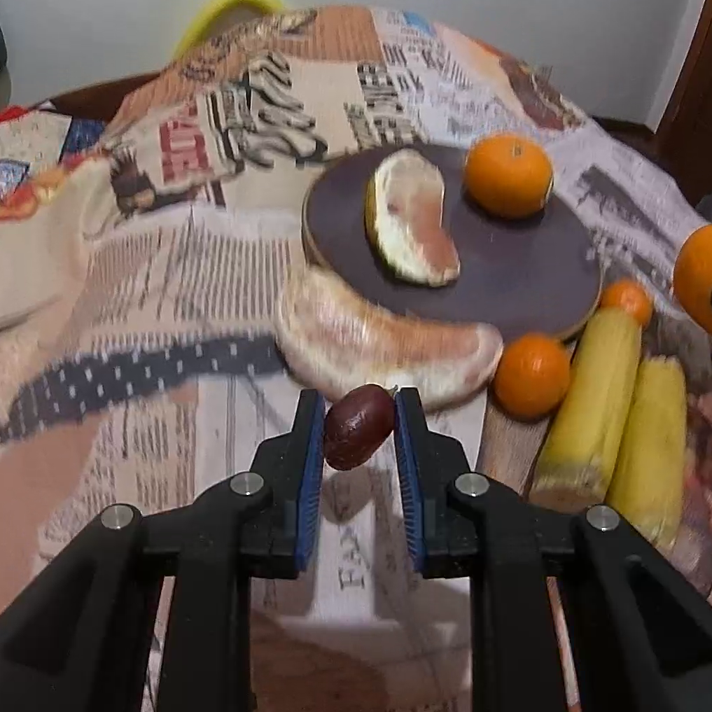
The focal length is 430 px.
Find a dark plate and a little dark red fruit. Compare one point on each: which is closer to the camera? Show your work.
Dark plate: at (530, 275), depth ≈ 25.4 cm
Little dark red fruit: at (358, 426), depth ≈ 11.3 cm
Comparison: 11.3 < 25.4
Closer to the camera: little dark red fruit
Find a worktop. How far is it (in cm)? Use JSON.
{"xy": [138, 289], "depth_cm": 20.7}
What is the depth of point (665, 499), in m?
0.124
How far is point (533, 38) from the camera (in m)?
1.466
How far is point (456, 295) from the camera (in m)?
0.239
